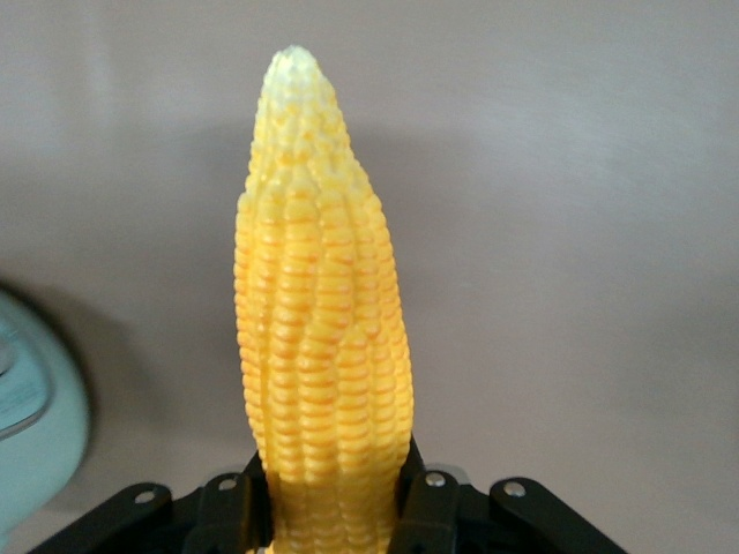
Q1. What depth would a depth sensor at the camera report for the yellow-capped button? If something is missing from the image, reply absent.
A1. absent

Q2. From this vantage point, how far off is the corn? If something is missing from the image, reply absent.
A2. ~4.4 inches.

